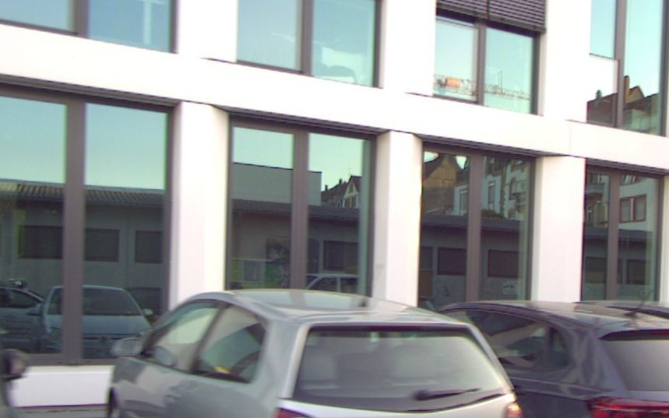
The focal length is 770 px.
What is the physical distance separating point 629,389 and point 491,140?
6.62 meters

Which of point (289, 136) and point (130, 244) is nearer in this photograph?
point (289, 136)

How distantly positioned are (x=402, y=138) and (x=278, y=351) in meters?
6.74

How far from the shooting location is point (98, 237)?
983 inches

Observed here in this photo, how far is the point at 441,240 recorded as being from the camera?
29.1 metres

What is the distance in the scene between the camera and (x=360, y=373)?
11.9 feet

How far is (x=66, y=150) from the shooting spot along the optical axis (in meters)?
8.56

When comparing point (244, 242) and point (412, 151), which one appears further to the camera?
point (244, 242)

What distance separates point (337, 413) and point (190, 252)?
5565 mm

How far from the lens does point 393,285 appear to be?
32.3ft

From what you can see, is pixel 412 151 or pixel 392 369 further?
pixel 412 151

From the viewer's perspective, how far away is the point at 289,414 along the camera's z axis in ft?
11.1

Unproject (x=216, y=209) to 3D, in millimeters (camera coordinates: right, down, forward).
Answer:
(-1379, 10, 9083)

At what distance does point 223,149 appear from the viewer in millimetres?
9393

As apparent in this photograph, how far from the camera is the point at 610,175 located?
12.2m

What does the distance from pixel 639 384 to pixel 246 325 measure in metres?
2.38

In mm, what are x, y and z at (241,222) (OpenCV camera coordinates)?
(-3194, 472, 26442)

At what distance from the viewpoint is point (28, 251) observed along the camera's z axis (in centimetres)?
2406

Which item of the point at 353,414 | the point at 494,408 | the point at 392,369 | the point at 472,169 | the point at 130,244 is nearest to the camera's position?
the point at 353,414

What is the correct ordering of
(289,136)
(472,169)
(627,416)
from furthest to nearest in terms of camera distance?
(472,169), (289,136), (627,416)

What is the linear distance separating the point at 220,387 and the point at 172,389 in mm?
644

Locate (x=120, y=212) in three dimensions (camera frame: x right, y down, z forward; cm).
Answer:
(-693, 15, 2515)

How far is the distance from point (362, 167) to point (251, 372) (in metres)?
6.92
